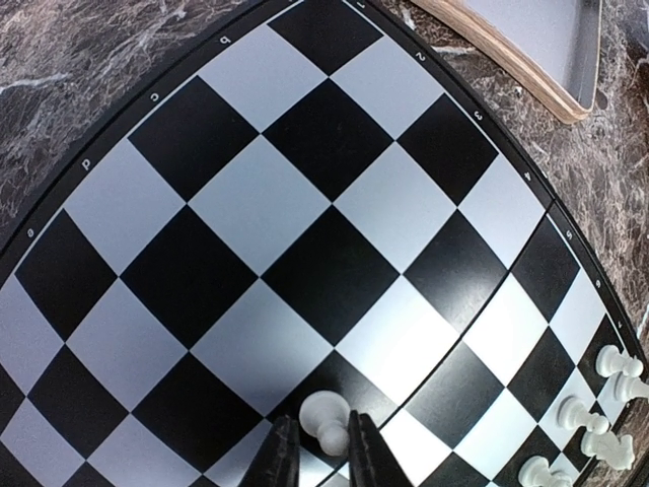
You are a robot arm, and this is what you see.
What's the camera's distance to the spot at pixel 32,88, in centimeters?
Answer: 10.8cm.
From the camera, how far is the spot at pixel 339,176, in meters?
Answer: 0.108m.
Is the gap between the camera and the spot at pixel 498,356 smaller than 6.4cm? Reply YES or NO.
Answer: NO.
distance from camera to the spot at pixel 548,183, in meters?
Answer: 0.123m.
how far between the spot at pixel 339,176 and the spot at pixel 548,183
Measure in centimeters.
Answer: 9.2cm.
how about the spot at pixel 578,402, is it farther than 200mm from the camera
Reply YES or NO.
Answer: NO.
